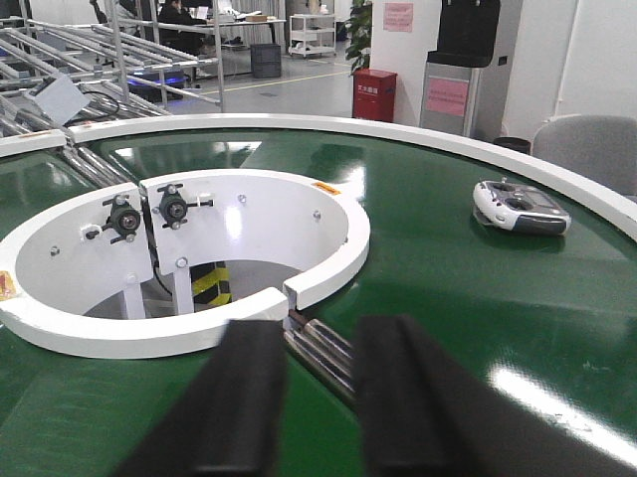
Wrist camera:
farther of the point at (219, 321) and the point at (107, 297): the point at (107, 297)
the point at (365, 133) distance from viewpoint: 154 centimetres
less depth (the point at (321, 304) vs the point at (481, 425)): the point at (481, 425)
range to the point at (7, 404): 56 centimetres
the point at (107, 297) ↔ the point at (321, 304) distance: 55 centimetres
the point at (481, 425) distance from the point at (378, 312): 66 centimetres
